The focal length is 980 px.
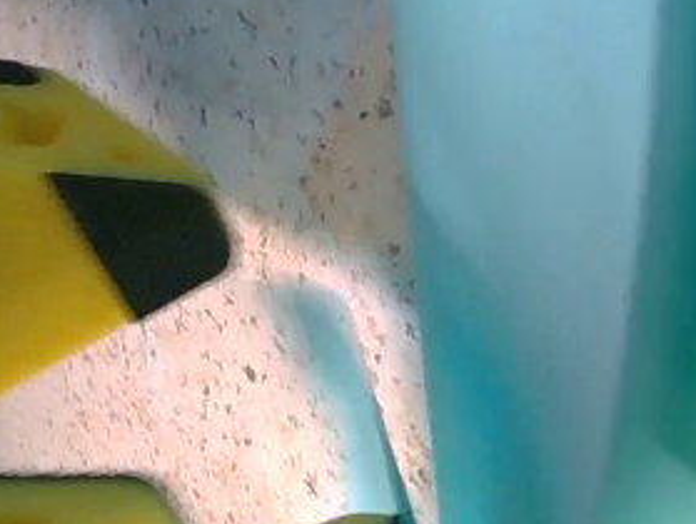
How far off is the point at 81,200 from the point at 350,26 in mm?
43

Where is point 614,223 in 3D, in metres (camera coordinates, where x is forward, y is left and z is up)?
(0.101, -0.028, 0.004)

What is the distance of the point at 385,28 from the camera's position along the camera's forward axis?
0.126 meters

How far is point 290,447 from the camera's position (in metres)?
0.180

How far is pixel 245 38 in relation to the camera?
6.22 inches

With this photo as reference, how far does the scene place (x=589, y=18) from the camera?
97 mm

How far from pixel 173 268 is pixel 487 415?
0.049m

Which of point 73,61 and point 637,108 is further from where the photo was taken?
point 73,61

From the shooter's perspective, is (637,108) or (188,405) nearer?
(637,108)

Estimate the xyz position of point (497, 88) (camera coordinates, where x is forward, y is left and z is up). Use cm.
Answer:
(11.1, -1.7, 2.0)

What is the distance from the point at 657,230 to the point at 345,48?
0.056 meters

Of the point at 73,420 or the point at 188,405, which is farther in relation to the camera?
the point at 73,420

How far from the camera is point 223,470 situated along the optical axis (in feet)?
0.689

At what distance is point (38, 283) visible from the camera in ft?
0.474

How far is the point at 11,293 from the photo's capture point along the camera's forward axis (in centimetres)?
14.6

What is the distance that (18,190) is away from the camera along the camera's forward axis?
13.3 cm

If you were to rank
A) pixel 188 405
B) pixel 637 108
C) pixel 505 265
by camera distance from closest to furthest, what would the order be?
pixel 637 108
pixel 505 265
pixel 188 405

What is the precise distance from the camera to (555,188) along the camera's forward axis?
107 millimetres

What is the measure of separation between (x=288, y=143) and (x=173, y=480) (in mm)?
113

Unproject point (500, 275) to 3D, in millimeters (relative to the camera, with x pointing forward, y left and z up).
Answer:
(119, -19, -2)

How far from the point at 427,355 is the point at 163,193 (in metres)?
0.042

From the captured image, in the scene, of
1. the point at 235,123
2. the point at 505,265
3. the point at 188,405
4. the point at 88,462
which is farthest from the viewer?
the point at 88,462

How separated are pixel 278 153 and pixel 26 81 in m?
0.039
